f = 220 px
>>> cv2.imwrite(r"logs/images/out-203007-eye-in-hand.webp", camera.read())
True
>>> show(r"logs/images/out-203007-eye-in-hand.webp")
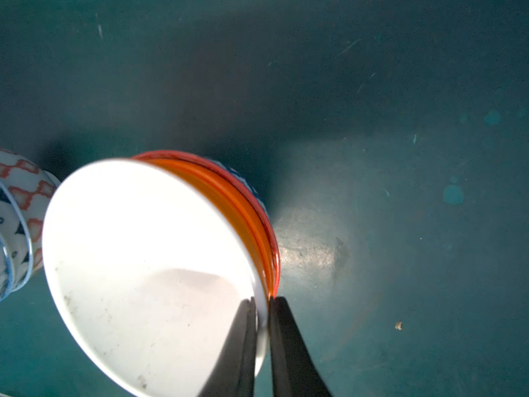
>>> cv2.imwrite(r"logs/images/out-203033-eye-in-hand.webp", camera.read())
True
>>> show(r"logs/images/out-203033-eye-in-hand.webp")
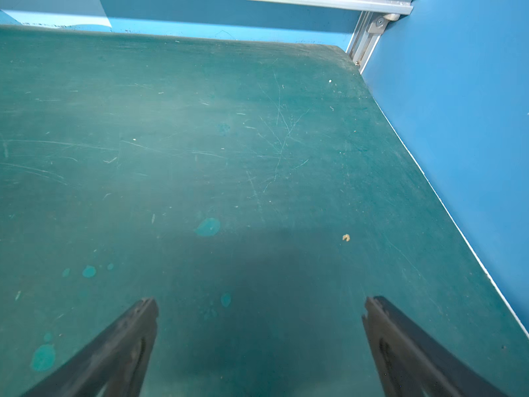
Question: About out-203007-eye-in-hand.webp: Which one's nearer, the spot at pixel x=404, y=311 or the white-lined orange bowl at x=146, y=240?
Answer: The white-lined orange bowl at x=146, y=240

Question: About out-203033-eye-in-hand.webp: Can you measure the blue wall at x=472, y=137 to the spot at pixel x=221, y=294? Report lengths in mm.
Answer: 307mm

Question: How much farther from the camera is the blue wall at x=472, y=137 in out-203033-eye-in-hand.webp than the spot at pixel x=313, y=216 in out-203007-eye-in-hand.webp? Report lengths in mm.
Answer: 85mm

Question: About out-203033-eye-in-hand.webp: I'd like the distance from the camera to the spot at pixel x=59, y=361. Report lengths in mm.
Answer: 131mm

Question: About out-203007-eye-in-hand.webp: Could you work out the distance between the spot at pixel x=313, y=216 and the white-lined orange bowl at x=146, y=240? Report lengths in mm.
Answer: 114mm

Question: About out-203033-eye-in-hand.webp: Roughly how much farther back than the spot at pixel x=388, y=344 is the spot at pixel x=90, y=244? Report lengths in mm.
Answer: 85mm

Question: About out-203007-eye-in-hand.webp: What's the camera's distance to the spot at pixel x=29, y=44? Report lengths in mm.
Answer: 168mm

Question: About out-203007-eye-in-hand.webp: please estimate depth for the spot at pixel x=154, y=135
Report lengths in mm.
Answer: 172mm

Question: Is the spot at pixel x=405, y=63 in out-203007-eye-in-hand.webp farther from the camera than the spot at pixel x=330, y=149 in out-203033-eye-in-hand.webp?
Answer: Nope

